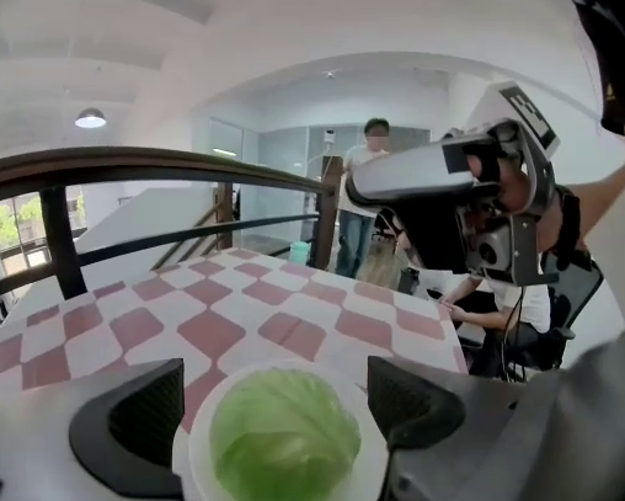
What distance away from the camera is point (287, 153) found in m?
3.934

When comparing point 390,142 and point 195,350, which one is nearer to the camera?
point 195,350

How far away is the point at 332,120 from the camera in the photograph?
3.314 metres

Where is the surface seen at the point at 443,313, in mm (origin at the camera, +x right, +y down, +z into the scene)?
(279, 122, 346)

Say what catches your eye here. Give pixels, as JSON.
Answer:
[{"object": "green cabbage", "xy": [284, 441]}]

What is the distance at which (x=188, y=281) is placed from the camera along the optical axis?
32.9cm

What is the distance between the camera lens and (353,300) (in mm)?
357

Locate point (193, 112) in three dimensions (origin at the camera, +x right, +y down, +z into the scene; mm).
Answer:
(-1907, -2462, 2450)

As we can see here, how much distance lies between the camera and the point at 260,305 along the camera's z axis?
296 mm

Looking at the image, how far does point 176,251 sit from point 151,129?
3.510 m

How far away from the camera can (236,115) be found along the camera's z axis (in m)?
3.199

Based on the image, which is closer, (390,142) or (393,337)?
(393,337)

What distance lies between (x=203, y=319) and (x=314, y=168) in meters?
4.017

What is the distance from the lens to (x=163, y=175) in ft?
1.270

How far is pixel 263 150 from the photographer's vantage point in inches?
162.57

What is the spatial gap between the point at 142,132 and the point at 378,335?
228.40 inches

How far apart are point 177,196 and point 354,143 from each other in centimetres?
318.8

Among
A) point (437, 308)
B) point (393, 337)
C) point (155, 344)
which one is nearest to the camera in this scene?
point (155, 344)
